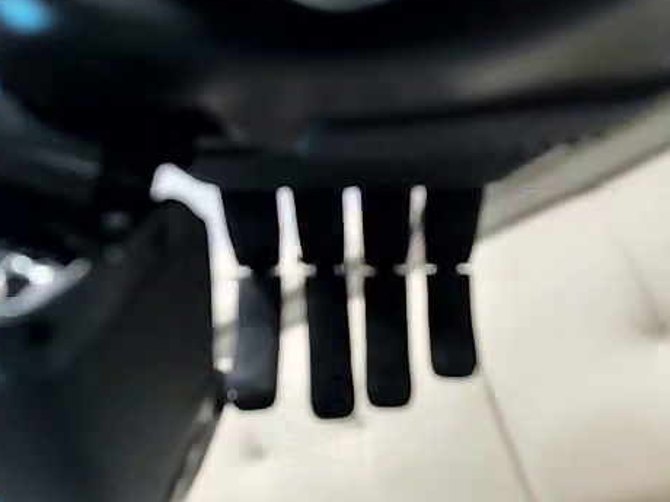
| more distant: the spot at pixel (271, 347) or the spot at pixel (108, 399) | The spot at pixel (271, 347) |
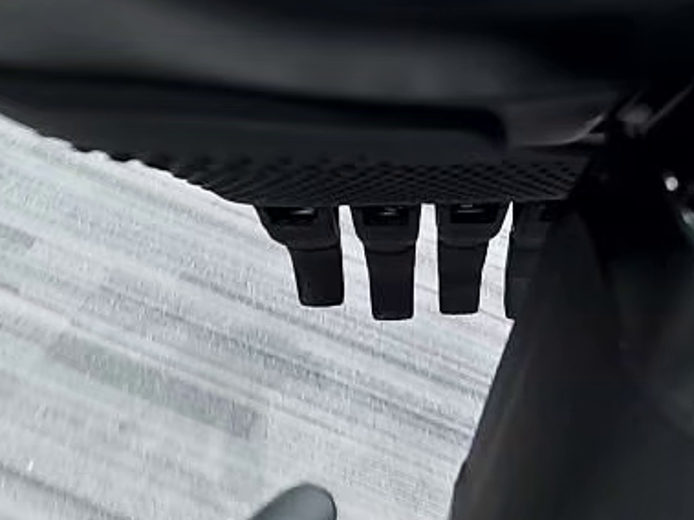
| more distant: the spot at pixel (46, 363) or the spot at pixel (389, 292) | The spot at pixel (46, 363) |
